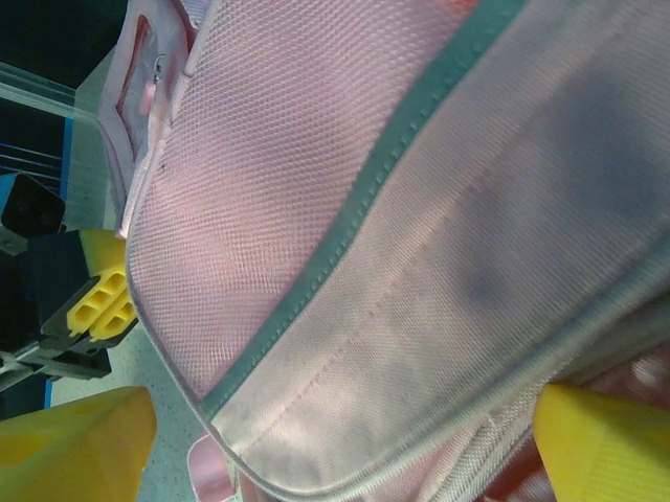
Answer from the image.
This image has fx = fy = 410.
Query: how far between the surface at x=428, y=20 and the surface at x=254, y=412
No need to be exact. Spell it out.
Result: Thirteen centimetres.
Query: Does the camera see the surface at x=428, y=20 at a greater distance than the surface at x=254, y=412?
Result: No.
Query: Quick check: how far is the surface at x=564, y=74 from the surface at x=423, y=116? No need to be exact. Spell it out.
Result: Three centimetres.
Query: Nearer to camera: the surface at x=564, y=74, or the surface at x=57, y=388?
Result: The surface at x=564, y=74.
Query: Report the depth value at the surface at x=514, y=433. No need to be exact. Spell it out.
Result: Ten centimetres.
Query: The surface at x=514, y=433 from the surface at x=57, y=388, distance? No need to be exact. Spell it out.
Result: Sixty-six centimetres.
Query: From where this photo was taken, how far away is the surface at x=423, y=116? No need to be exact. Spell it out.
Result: Ten centimetres.
